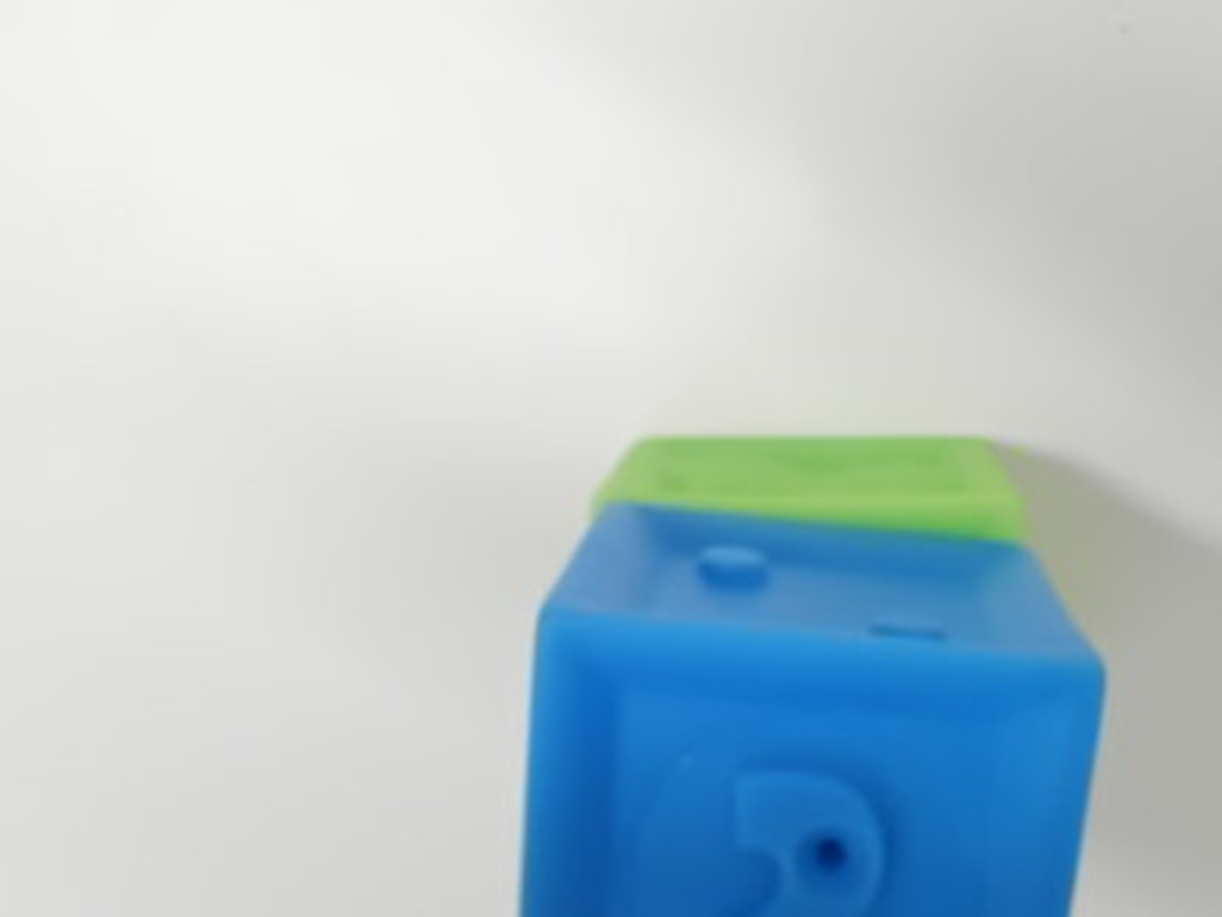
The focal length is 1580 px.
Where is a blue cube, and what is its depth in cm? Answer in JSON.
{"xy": [815, 743], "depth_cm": 15.2}
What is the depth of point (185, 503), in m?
0.250
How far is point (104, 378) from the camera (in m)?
0.245
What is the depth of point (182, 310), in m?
0.241
